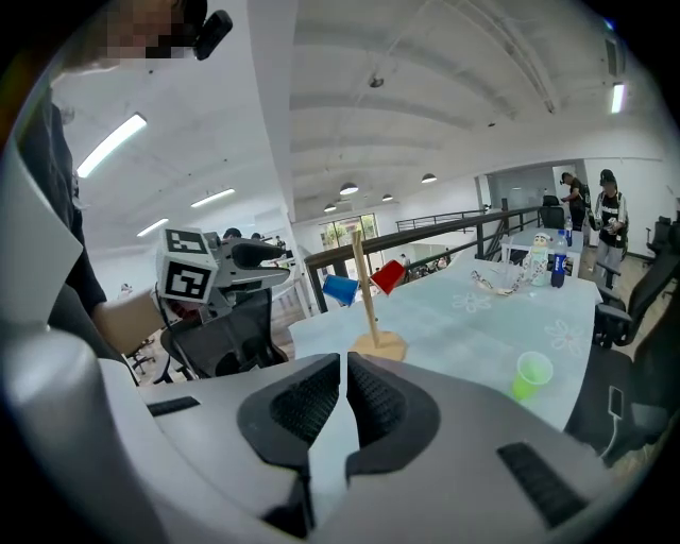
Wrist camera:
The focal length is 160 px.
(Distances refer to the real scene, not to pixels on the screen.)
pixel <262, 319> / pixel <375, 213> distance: 7.13 m.
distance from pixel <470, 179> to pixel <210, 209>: 8.49 m.
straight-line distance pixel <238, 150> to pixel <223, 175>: 0.95 m.
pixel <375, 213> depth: 6.97 m.
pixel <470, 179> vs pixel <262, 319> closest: Pixel <262, 319>.
